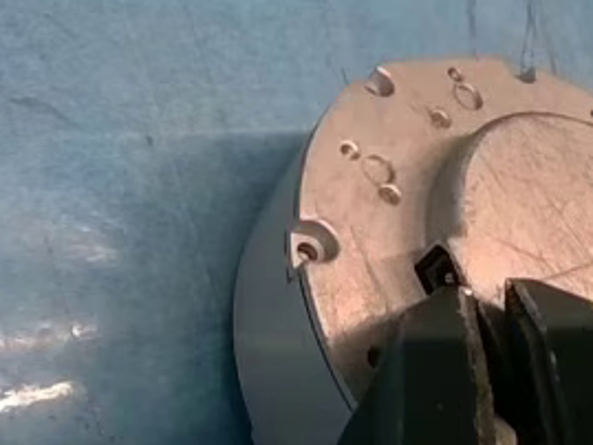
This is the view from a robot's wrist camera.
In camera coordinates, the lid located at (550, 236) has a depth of 5 in.
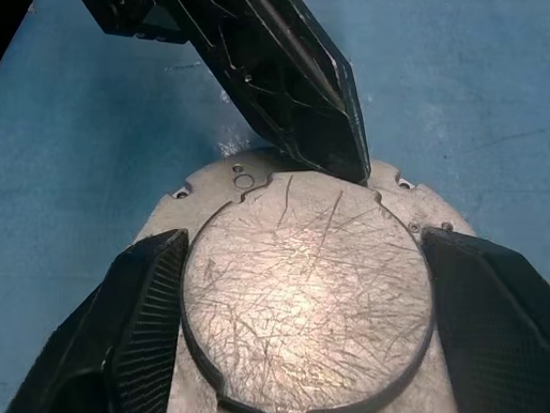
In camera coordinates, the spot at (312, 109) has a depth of 4 in.
